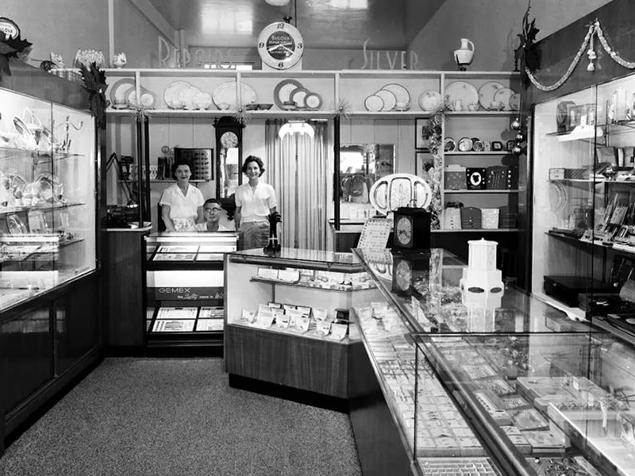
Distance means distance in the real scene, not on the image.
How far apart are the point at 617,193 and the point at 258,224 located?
3929 millimetres

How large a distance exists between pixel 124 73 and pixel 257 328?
3.08 meters

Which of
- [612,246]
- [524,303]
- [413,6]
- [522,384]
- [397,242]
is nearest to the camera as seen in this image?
[522,384]

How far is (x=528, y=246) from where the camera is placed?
18.0ft

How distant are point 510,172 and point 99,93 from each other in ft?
13.1

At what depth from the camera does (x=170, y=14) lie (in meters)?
10.0

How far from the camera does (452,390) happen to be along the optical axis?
5.03 feet

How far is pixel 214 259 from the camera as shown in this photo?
18.4 ft

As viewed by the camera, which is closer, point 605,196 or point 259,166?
point 605,196

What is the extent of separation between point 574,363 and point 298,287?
109 inches

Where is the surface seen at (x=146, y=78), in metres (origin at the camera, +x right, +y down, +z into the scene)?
(-1.65, -1.54, 6.11)

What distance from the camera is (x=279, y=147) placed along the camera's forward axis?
9.40 metres

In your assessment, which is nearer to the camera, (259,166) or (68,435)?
(68,435)

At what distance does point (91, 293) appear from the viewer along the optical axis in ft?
16.9

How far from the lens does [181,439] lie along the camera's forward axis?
3.69m

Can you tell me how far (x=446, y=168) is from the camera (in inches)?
256

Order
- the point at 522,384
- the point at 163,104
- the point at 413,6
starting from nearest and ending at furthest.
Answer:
1. the point at 522,384
2. the point at 163,104
3. the point at 413,6

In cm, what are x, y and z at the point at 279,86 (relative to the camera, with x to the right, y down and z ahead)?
(-38, -148, 619)

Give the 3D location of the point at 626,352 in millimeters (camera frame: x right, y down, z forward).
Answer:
(832, 309, 1737)

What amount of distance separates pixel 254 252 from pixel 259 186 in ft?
8.43

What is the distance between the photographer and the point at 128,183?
748cm

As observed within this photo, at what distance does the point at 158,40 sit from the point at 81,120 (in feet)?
17.1

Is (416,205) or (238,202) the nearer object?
(416,205)
